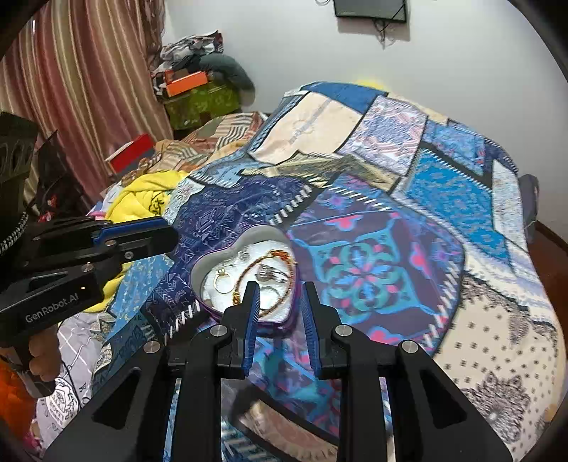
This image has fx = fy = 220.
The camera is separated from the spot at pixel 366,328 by 164mm.
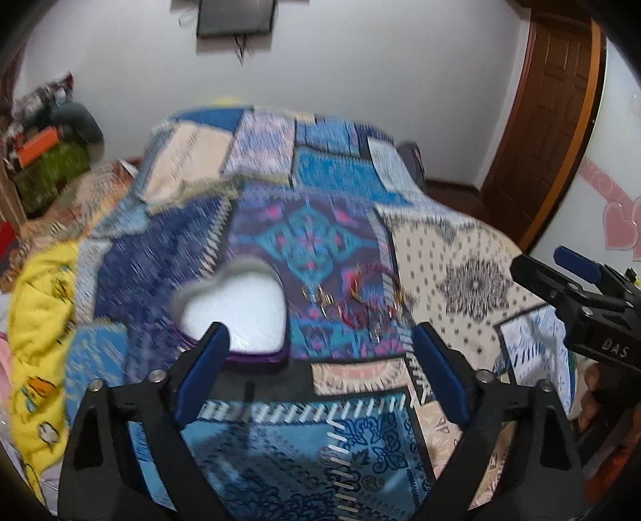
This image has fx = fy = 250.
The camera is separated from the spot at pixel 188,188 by 434mm.
